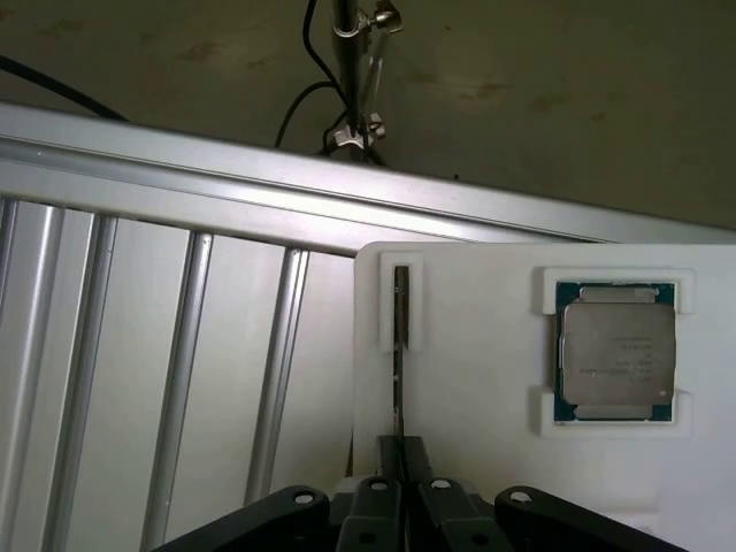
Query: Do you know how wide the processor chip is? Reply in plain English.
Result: Best guess: 44 millimetres.
